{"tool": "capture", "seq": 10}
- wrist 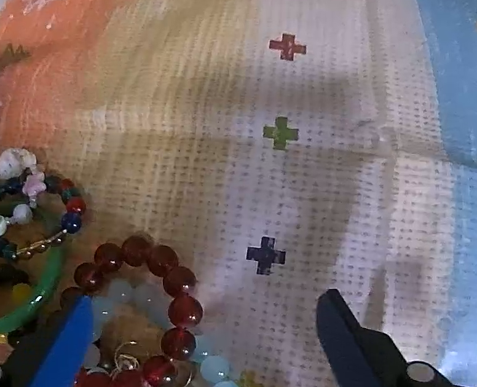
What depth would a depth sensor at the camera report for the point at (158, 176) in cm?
17.5 centimetres or so.

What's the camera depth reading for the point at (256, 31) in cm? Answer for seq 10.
Depth: 20.3 centimetres.

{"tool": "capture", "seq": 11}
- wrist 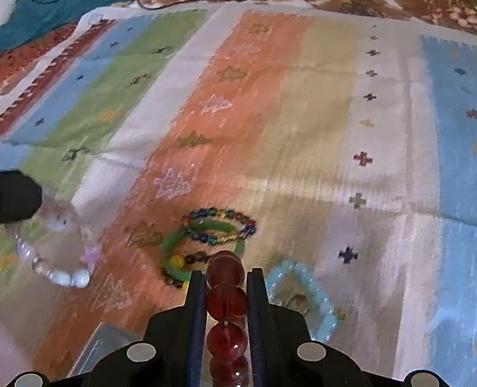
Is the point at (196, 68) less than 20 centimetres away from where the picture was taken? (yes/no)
no

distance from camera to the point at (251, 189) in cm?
About 36.4 centimetres.

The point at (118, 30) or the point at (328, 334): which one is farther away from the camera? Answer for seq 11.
The point at (118, 30) sits farther back.

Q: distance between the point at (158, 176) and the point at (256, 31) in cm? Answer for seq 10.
roughly 10.2 centimetres

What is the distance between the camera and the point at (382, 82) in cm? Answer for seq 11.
Looks like 45.1 centimetres.

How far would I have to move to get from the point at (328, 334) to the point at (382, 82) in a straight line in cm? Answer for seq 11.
Somewhere around 34.4 centimetres.

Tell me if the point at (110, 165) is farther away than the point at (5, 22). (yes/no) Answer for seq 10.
no

